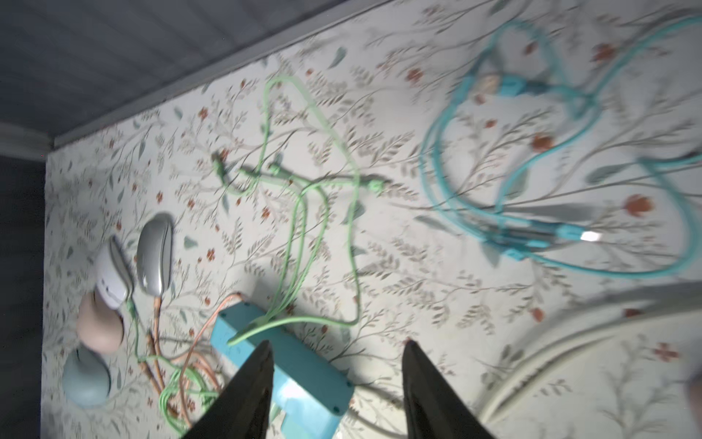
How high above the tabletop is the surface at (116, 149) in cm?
0.0
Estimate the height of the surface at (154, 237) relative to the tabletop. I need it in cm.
1.9
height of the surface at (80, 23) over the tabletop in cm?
10.9
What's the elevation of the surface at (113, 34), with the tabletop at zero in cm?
8.3
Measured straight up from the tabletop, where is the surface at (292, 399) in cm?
5.2
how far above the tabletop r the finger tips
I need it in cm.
16.1
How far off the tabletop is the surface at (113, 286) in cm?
2.1
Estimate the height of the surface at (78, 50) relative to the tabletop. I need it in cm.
9.1
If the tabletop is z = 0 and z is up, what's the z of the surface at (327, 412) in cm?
5.0
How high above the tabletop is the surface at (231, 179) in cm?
0.0
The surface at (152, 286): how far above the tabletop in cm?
1.9
